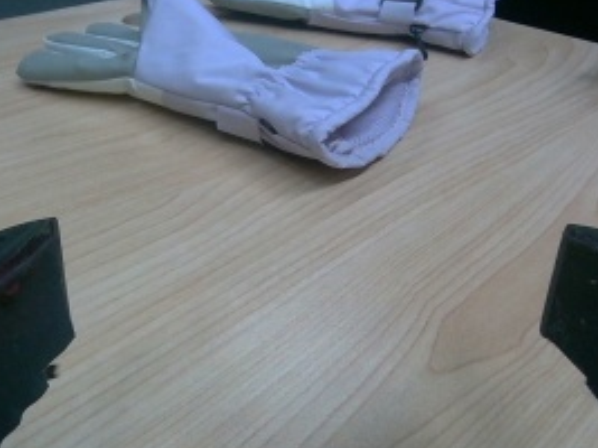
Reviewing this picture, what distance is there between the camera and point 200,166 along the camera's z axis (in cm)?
24.0

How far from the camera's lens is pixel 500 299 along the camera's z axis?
180mm

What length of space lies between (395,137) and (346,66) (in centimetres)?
4.5

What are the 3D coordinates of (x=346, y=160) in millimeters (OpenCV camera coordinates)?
(21, -30, 229)

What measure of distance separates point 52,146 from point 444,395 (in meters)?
0.222

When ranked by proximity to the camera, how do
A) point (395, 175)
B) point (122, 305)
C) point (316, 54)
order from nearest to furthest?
point (122, 305), point (395, 175), point (316, 54)

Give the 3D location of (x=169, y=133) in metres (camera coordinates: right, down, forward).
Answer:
(-0.073, -0.051, 0.267)

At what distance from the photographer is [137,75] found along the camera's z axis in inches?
10.59

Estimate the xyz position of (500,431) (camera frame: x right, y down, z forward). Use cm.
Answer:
(5.6, 5.8, 14.0)

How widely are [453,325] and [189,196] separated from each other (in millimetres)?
124

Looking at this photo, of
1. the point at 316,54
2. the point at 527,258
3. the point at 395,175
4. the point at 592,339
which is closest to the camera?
the point at 592,339

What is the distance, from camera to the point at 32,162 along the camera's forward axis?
23.6 cm

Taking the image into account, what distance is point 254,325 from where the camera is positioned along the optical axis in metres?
0.164

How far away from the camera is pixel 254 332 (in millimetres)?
162

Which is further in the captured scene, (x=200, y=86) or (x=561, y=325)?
(x=200, y=86)

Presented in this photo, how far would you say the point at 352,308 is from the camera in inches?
6.81

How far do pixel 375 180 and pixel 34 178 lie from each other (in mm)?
165

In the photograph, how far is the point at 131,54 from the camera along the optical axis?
0.910 feet

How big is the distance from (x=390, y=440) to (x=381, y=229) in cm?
9.3

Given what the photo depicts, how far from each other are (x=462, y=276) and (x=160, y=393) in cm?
11.7

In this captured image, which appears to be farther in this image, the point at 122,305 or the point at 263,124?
the point at 263,124

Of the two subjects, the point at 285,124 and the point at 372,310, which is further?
the point at 285,124

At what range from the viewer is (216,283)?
0.585ft
